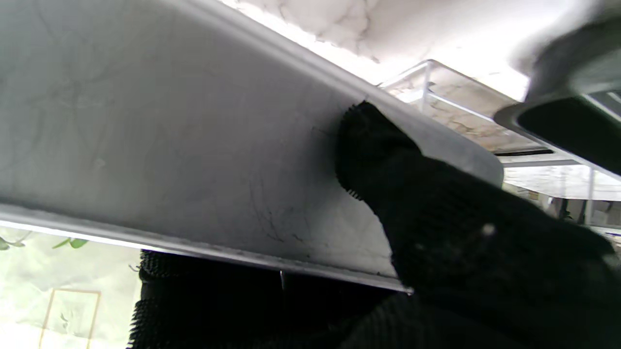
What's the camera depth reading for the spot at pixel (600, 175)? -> Approx. 551 millimetres.
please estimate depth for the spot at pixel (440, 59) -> Approx. 257 millimetres.
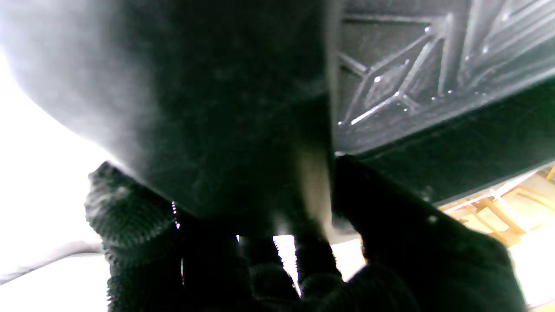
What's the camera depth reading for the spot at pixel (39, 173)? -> Approx. 106 millimetres.
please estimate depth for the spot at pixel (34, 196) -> Approx. 116 millimetres.
